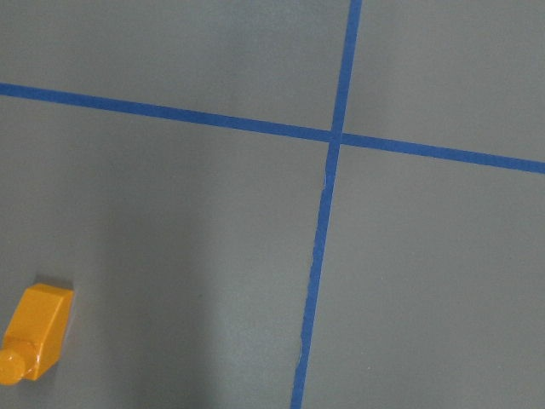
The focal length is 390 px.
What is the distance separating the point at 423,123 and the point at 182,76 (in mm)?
214

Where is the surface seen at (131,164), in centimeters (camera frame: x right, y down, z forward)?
(-12.1, -3.3, 33.6)

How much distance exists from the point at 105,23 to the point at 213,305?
256mm

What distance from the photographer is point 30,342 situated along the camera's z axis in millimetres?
301

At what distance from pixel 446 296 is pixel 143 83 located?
0.33 meters

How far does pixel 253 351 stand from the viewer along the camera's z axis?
0.35m

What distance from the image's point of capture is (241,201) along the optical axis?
34.3 cm

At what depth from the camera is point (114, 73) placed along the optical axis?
331 mm

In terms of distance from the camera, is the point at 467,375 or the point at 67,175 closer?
the point at 67,175

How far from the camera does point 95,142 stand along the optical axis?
1.093 ft

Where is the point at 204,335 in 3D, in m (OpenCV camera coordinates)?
(-0.061, 0.116, 0.347)

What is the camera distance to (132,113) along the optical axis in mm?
334

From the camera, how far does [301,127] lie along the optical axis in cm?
34.2

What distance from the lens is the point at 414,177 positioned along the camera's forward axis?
35.1cm

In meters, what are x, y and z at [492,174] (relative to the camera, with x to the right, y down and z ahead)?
(0.198, -0.026, 0.355)

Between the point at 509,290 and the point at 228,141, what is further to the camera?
the point at 509,290

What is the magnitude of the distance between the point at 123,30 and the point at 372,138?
23.1cm

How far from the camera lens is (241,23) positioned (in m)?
0.34

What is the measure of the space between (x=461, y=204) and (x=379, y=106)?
11.6cm

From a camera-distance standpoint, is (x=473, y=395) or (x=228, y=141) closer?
(x=228, y=141)

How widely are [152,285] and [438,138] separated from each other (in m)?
0.28
